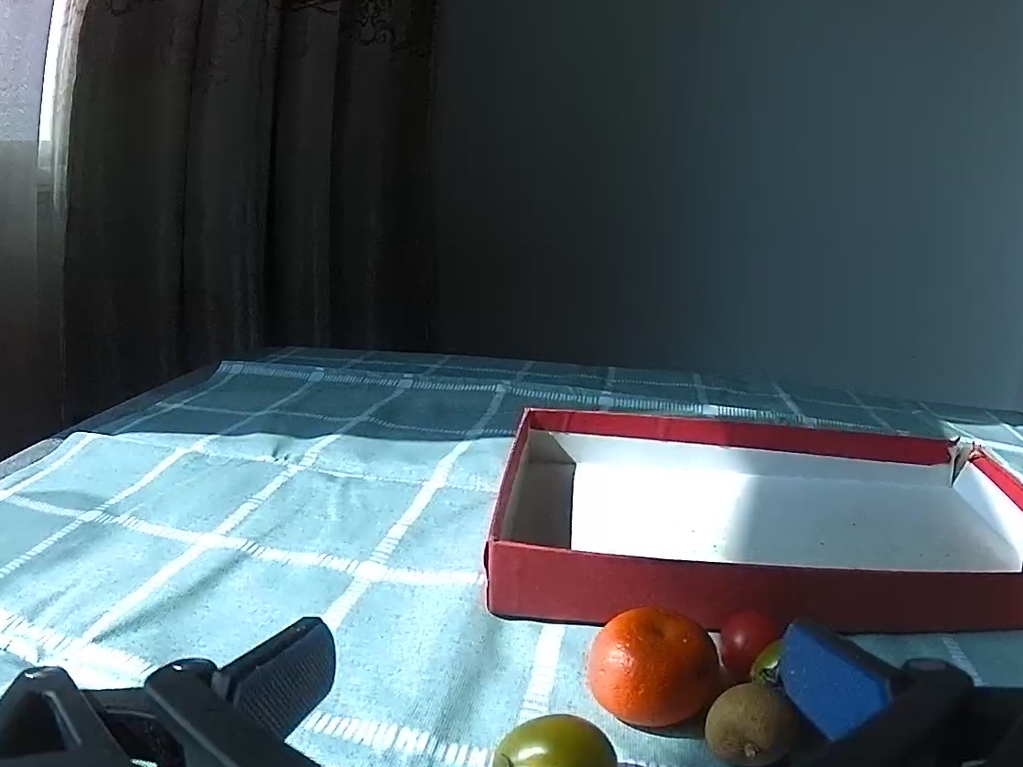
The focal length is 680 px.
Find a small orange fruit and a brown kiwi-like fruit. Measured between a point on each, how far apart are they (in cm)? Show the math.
Small orange fruit: at (651, 664), depth: about 21.3 cm
Brown kiwi-like fruit: at (753, 722), depth: about 19.4 cm
Gap in the image plane: about 3.4 cm
Depth gap = 21.3 - 19.4 = 1.9 cm
Total distance = sqrt(gap in the image plane^2 + depth gap^2) = sqrt(3.4^2 + 1.9^2) = 3.9 cm
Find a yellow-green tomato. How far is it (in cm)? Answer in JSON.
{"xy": [555, 763], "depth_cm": 16.3}
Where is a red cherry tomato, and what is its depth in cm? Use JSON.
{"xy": [748, 635], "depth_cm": 24.3}
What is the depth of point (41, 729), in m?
0.07
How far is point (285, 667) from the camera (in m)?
0.11
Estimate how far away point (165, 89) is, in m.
0.72
